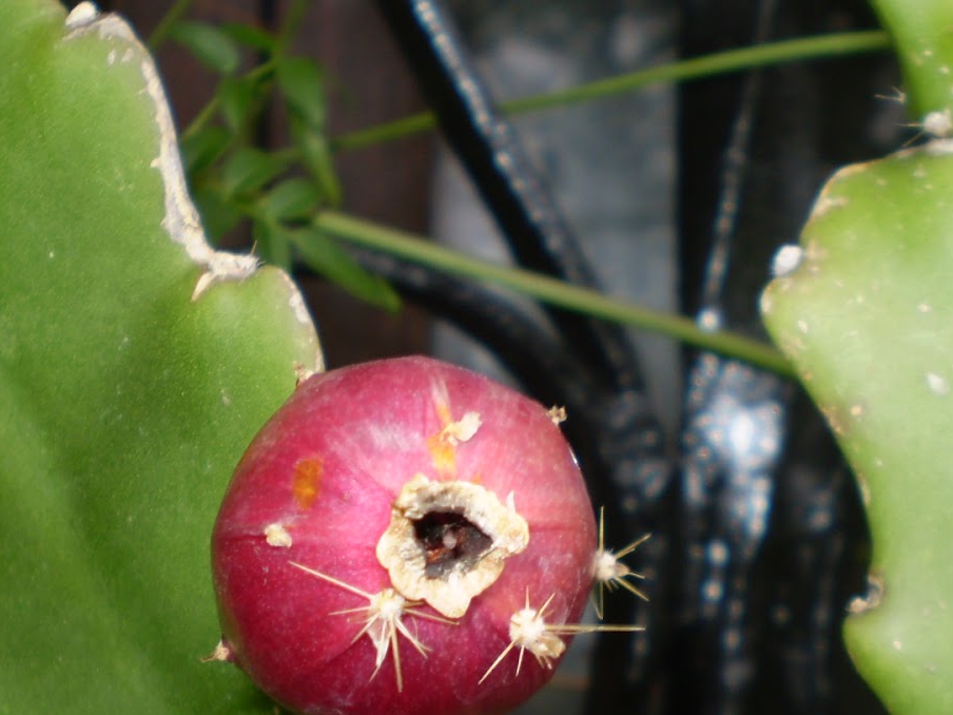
Where along the depth axis is the green stalk at (684,75), counting from the camera, in centimeters? -> 27.6 centimeters
Can you see whether the red cactus fruit at (402,553) or the green leaf at (342,267) is farther from the camera? -> the green leaf
Please determine whether the surface at (564,612) is closer to the camera than the surface at (938,358). Write 1 for yes and 0 for no. -> 1
what's the real distance the green stalk at (684,75) to the red cactus fruit at (402,553)
I need it in centimeters. -> 15.1 centimeters
Can you tell if the surface at (733,142) is more than 14 centimeters away from the camera? Write 1 for yes and 0 for no. -> 1
Distance of the surface at (95,437) from the lens, in centimeters? -> 18.9 centimeters
How distant is the surface at (564,612) from the green leaf at (342,267), in centimeters? -> 11.3 centimeters
